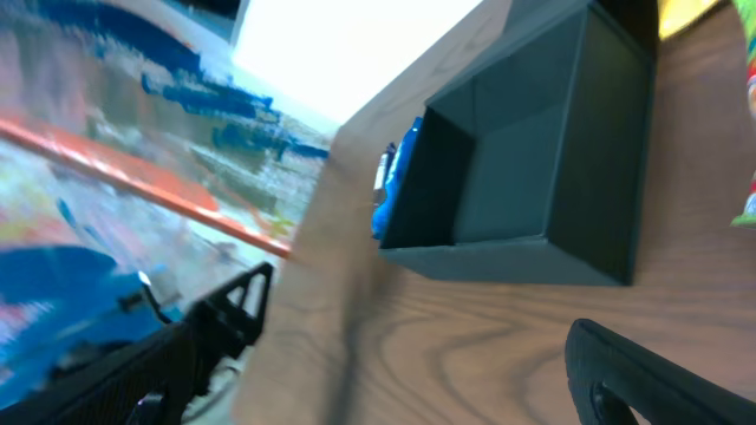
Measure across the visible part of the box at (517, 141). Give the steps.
Actual size ≈ 21.2 cm
Edges: (419, 131), (645, 154)
Apparent size = √((645 − 419)² + (154 − 131)²) = 227 px
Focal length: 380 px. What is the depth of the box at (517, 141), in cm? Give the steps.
Distance = focal length × actual size / apparent size = 380 × 21.2 / 227 = 35.5 cm
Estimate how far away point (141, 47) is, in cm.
94.6
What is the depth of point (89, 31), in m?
0.904
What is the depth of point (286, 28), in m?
0.886
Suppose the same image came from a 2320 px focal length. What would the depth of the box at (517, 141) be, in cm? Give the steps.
Distance = focal length × actual size / apparent size = 2320 × 21.2 / 227 = 216.7 cm
